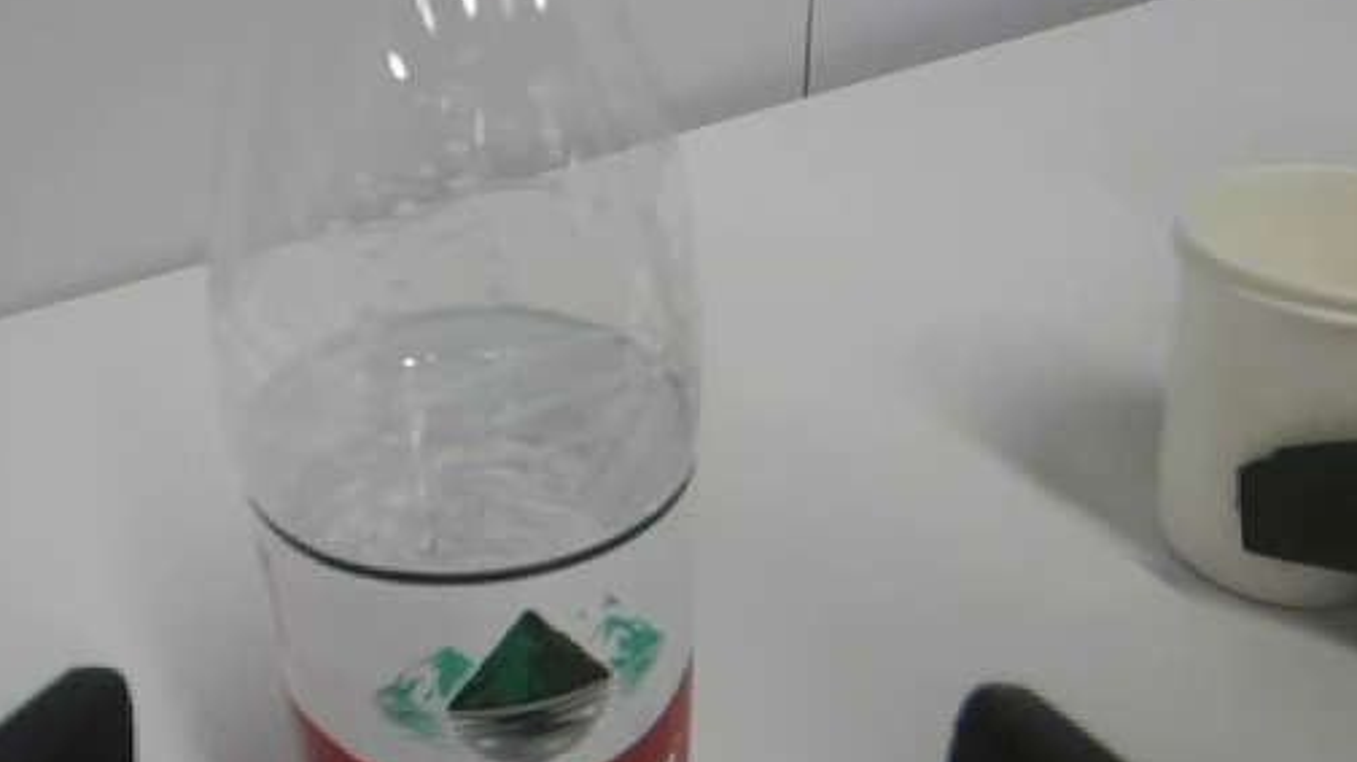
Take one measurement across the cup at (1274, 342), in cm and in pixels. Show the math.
Physical span ≈ 10.1 cm
Endpoints: (1274, 168), (1274, 601)
Span in pixels = 601 − 168 = 433 px
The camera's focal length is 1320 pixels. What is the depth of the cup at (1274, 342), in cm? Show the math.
Distance from the camera = focal length × physical span / span in pixels = 1320 × 10.1 / 433 = 30.8 cm
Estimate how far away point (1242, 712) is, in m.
0.29
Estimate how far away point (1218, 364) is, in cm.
30.0
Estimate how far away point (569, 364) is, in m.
0.15
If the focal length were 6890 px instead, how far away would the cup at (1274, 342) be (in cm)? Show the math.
Distance from the camera = focal length × physical span / span in pixels = 6890 × 10.1 / 433 = 160.7 cm
